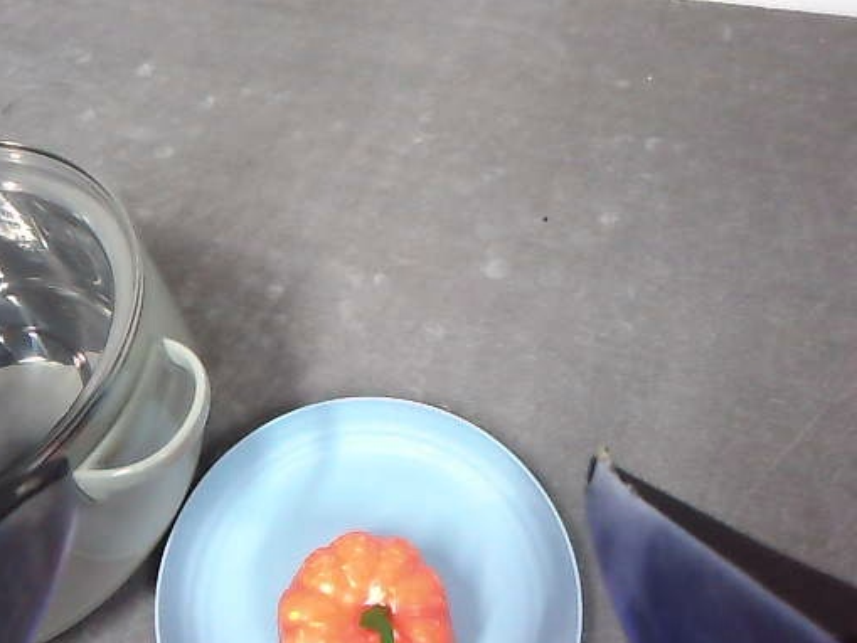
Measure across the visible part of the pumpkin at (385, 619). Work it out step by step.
True span ~ 7.4 cm
Edge pixels: (281, 598), (453, 633)
Span in pixels = sqrt((453 - 281)**2 + (633 - 598)**2) = 176 px
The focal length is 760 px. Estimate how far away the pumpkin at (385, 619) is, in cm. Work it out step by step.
Depth = focal length * true span / span in pixels = 760 * 7.4 / 176 = 32.0 cm
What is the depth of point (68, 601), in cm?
34.5
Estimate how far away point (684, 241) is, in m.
0.492
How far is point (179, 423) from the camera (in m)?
0.346
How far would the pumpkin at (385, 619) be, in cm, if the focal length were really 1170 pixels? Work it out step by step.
Depth = focal length * true span / span in pixels = 1170 * 7.4 / 176 = 49.2 cm
